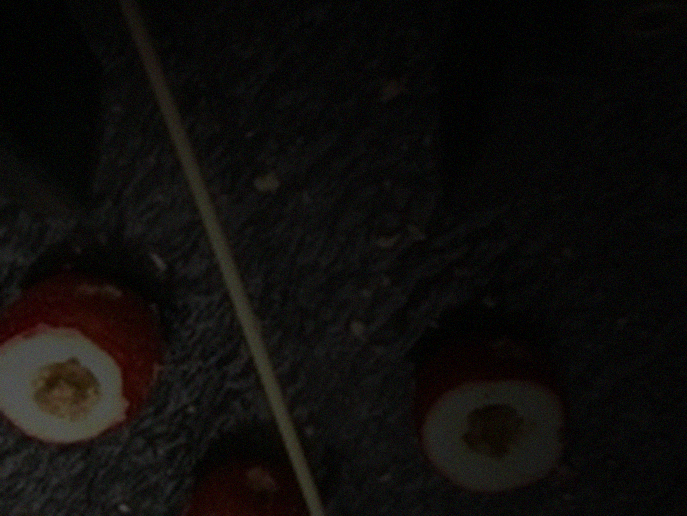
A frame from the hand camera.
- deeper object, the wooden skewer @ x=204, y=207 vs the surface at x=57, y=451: the surface at x=57, y=451
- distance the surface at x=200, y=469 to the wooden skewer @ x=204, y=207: 66 millimeters
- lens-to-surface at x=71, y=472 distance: 168 millimeters
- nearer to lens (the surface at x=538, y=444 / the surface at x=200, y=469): the surface at x=538, y=444
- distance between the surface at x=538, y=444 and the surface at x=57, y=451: 101 millimeters
